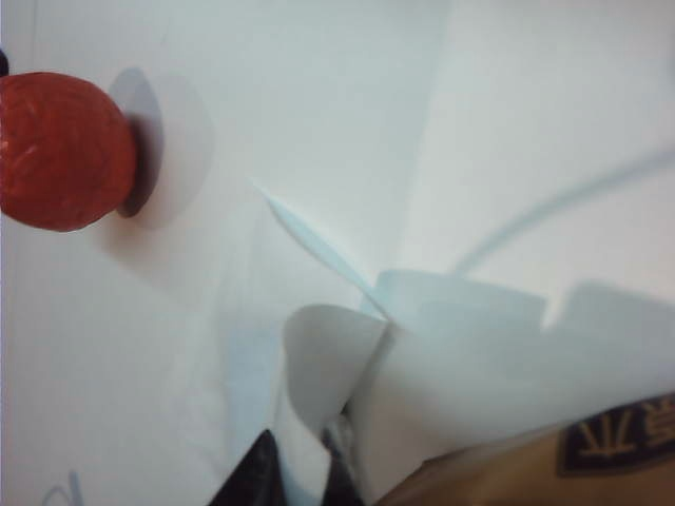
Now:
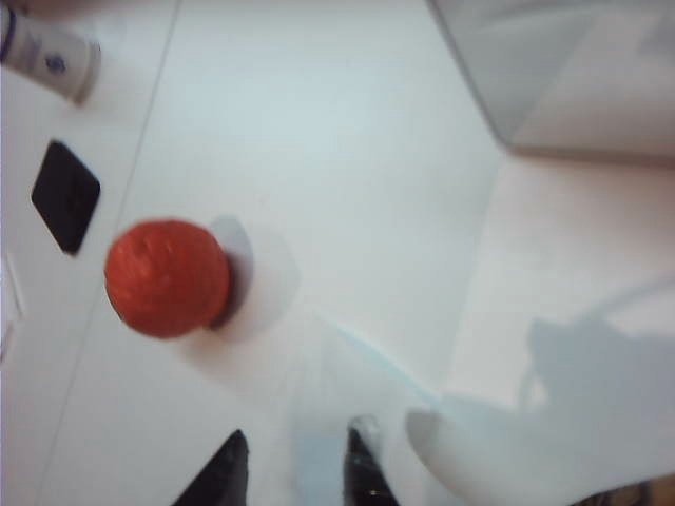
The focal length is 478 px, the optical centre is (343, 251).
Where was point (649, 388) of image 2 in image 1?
out of view
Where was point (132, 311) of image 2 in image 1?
[4, 196]
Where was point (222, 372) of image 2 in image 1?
[144, 265]
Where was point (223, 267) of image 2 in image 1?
[118, 132]
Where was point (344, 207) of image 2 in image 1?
[260, 29]
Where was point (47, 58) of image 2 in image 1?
out of view
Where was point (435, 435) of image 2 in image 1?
[384, 330]
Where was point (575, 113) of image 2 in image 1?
out of view
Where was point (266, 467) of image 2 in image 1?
[199, 371]
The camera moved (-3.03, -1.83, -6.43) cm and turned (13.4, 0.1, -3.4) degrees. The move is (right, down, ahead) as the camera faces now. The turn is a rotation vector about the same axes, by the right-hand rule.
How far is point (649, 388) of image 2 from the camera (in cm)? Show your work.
Same point in image 1: out of view, so can't triangulate
Estimated depth ≈ 17.0 cm
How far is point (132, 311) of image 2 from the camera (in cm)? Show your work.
Same point in image 1: (4, 196)
Lens distortion: small
Corrected for the turn = (4, 196) rotated by (-13.4, -0.1, 3.4) degrees = (5, 288)
Disparity in x = 5 − 132 = -127 px
Pixels from centre = 5 − 343 = -338 px
Depth = (focal length × move right − pixels from centre × move ahead) / disparity = (478 × (-3.03) − (-338) × (-6.43)) / (-127) = (-1448.34 − 2173.34) / (-127) = -3621.68 / (-127) = 28.5 cm
